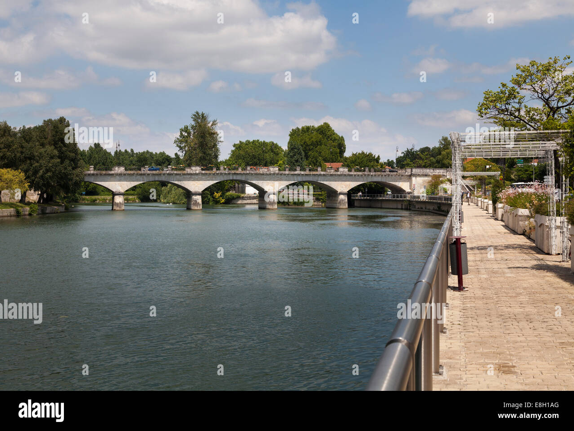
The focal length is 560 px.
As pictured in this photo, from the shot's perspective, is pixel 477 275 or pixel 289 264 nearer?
pixel 477 275

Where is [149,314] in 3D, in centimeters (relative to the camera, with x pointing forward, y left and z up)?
(1739, 424, -307)

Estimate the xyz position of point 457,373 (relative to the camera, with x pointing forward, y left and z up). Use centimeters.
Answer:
(749, -227, -210)

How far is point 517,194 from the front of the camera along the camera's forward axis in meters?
37.3

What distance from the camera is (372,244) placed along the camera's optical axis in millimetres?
37984

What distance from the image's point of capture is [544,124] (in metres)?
20.7

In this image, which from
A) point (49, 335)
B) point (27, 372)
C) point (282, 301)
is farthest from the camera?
point (282, 301)

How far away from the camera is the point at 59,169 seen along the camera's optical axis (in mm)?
71457

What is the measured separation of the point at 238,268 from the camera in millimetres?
27241

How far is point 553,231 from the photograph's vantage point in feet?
65.6

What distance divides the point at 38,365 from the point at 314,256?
67.1 feet

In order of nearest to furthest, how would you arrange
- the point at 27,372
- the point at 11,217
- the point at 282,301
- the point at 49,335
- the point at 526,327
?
the point at 526,327
the point at 27,372
the point at 49,335
the point at 282,301
the point at 11,217

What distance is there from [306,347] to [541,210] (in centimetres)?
1427

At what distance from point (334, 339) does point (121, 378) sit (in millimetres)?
5292

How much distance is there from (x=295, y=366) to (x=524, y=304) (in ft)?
16.7

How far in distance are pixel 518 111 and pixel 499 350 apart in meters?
17.8

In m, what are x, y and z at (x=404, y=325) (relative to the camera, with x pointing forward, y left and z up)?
(3.47, -0.72, -0.68)

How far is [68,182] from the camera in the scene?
75.0 m

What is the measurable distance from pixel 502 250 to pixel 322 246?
15937mm

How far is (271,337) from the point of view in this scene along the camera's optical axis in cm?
1468

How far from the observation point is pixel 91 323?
53.5ft

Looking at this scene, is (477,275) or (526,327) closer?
(526,327)

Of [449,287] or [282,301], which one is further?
[282,301]
